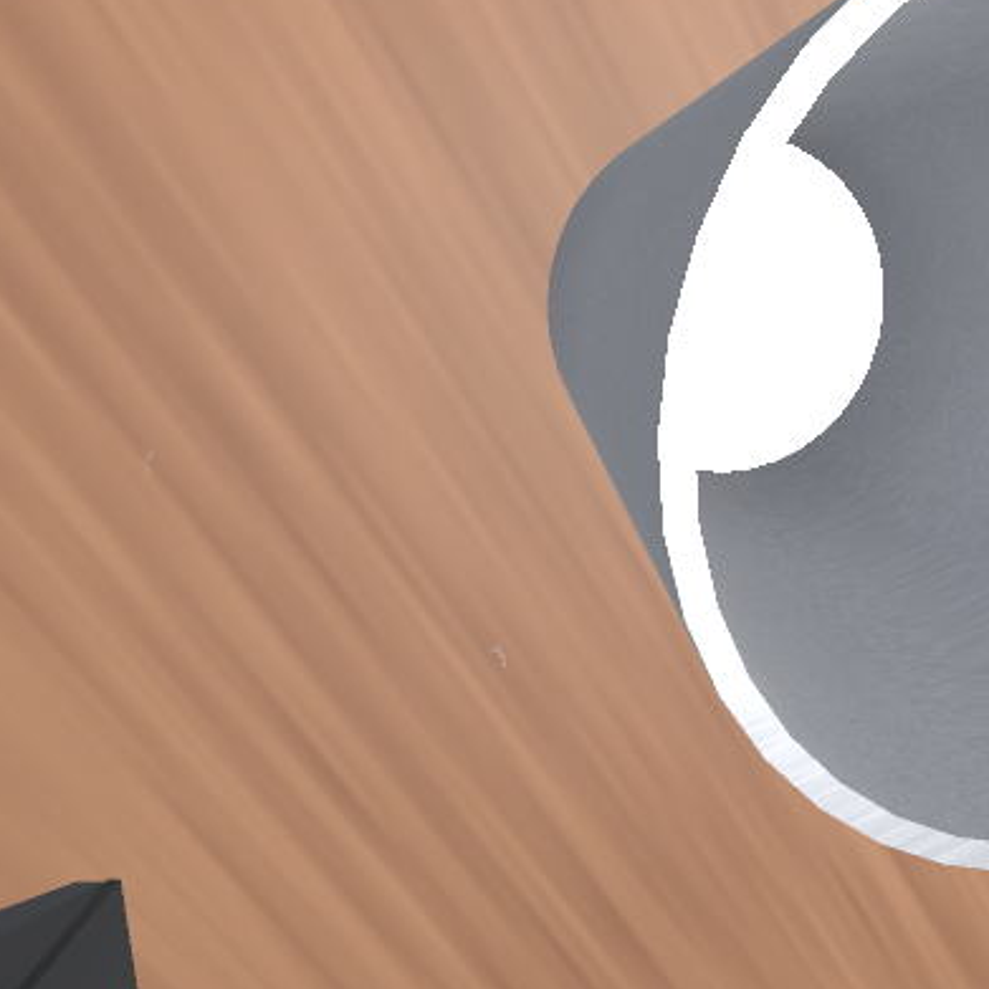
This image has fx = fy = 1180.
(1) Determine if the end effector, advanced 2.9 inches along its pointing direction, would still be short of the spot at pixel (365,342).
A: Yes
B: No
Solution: A
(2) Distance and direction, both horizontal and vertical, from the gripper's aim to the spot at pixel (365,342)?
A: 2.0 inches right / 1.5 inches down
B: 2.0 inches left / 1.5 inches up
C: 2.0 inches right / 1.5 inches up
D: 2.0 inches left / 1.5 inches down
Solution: B
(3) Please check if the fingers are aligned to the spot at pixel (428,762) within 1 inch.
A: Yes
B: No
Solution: B
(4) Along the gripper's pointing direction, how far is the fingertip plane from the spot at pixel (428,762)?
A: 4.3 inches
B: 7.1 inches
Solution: A
